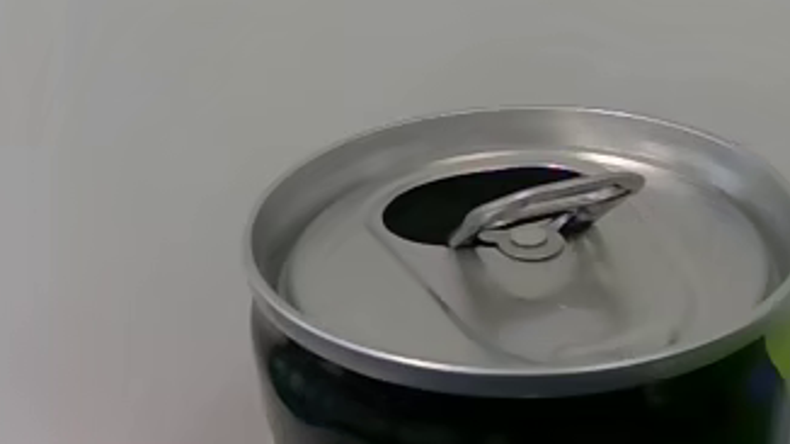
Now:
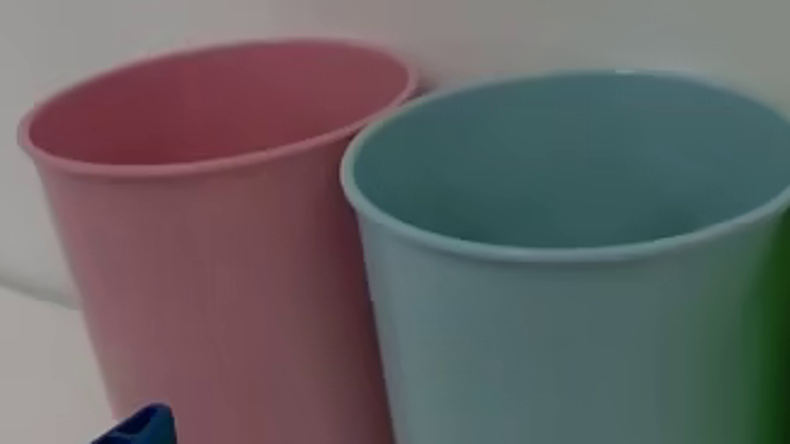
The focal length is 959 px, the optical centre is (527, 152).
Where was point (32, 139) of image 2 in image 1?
out of view
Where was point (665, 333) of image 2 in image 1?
out of view
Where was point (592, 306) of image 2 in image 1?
out of view
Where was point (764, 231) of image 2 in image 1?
out of view
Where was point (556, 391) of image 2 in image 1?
out of view
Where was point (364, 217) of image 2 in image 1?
out of view
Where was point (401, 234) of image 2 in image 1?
out of view
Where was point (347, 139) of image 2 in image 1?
out of view
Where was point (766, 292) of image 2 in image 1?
out of view
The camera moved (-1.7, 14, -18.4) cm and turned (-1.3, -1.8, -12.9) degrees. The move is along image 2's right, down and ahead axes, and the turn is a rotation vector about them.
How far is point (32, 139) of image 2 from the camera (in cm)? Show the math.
Same point in image 1: out of view, so can't triangulate
Depth by eye ≈ 38.1 cm
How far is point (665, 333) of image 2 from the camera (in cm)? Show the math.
Same point in image 1: out of view, so can't triangulate
Depth by eye ≈ 28.1 cm
